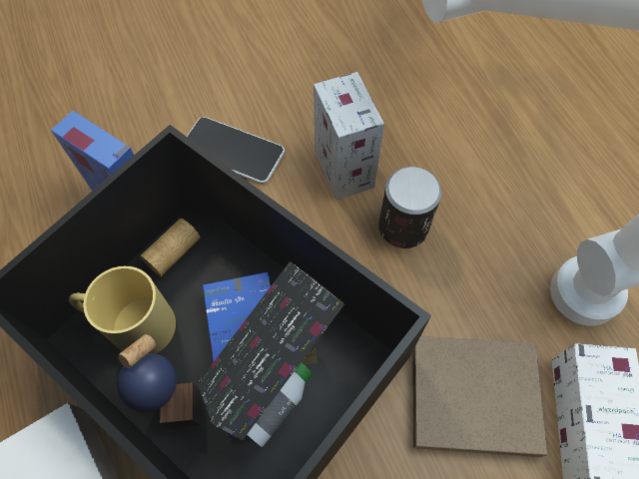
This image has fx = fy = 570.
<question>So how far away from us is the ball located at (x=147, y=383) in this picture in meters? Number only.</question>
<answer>0.638</answer>
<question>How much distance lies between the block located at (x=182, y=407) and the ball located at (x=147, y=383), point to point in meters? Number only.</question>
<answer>0.070</answer>
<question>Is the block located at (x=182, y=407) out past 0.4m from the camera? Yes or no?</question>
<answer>yes</answer>
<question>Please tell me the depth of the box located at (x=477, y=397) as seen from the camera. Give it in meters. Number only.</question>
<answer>0.718</answer>
